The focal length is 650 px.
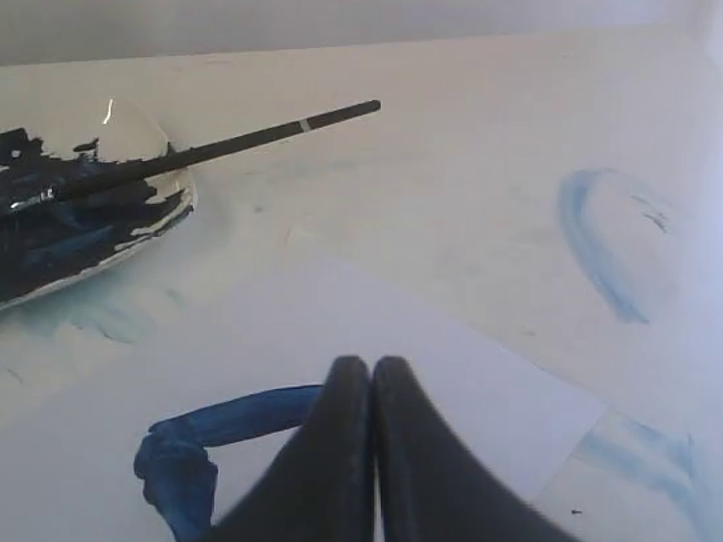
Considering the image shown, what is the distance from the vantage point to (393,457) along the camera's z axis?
8.6 centimetres

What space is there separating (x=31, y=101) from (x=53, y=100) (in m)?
0.023

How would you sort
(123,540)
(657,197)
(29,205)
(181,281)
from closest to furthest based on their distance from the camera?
1. (123,540)
2. (181,281)
3. (657,197)
4. (29,205)

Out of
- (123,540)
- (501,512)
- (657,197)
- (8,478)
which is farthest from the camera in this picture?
(657,197)

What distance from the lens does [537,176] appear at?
47.1 cm

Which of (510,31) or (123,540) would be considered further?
(510,31)

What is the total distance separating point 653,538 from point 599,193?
0.814 feet

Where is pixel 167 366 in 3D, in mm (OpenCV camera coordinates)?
(-103, 50, 352)

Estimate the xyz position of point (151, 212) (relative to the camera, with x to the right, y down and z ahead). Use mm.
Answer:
(-148, -41, 460)

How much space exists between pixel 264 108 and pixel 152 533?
1.334ft

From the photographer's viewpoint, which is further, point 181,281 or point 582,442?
point 181,281

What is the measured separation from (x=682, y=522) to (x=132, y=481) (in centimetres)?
22.9

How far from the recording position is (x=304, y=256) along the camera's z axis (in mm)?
418

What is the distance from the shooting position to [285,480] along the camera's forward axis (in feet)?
0.266

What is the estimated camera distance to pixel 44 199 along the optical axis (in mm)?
474

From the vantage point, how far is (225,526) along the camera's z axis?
0.072 m

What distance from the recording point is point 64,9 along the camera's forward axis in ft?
2.474

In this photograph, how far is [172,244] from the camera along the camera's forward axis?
43.9 centimetres

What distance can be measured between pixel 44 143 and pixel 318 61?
10.92 inches

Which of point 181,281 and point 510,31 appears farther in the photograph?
point 510,31

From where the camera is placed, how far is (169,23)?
29.85 inches

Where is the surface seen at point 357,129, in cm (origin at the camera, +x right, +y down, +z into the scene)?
(-0.3, -11.9, 54.8)

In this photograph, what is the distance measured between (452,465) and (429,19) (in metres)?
0.729
